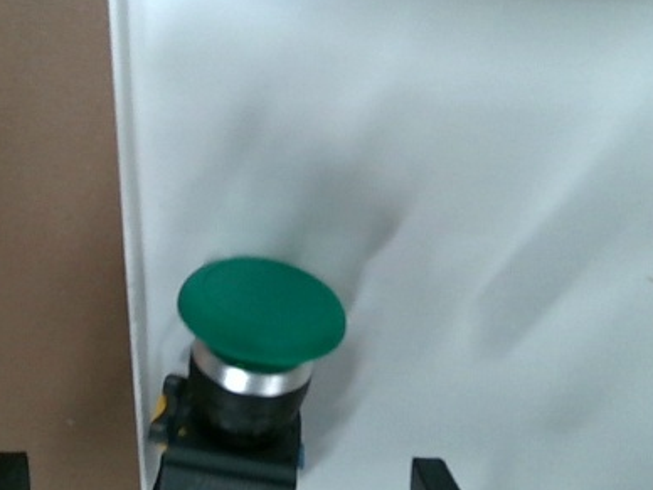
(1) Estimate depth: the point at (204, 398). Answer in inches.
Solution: 7.2
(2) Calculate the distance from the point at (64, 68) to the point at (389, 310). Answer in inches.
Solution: 5.6
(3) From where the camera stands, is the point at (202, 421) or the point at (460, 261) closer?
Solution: point at (202, 421)
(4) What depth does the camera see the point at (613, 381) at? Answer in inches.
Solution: 9.5
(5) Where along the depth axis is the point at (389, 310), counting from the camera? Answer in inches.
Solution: 9.2
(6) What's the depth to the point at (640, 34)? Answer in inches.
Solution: 7.5
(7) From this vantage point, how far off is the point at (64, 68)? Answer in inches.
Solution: 8.6
